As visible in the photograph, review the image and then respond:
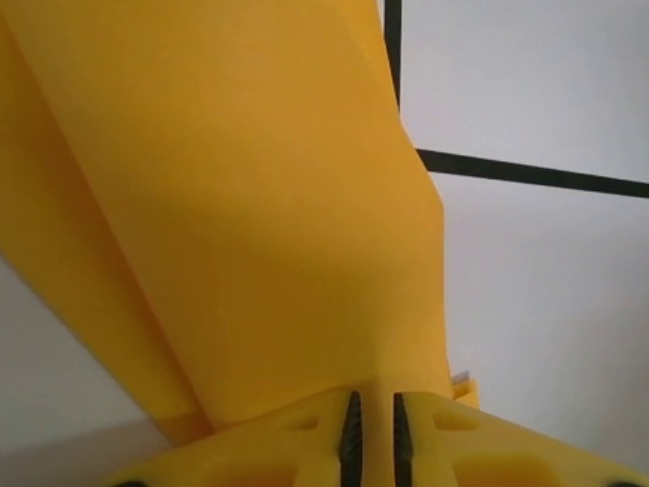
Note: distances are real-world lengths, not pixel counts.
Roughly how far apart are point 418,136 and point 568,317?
0.183ft

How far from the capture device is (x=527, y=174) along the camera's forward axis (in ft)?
0.405

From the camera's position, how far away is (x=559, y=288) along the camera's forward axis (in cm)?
12.8

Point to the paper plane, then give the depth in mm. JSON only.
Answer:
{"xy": [221, 168], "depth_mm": 84}

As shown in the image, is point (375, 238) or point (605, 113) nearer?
point (375, 238)

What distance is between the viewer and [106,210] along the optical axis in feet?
0.258

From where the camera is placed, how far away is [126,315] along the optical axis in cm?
8.2

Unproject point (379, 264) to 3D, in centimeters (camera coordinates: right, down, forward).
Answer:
(0.9, 0.3, 9.8)

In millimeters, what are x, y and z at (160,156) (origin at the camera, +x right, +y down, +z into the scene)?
(-21, -12, 80)

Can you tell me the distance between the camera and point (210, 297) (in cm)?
8.5

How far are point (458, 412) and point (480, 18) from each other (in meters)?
0.078

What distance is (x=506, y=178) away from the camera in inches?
4.72

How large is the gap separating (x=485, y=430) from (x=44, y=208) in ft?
0.204

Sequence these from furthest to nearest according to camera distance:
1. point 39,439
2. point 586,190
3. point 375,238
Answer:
point 586,190 → point 375,238 → point 39,439

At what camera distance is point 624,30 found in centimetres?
14.3

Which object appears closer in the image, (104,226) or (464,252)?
(104,226)

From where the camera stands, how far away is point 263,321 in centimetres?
8.8

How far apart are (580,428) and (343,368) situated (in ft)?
0.224
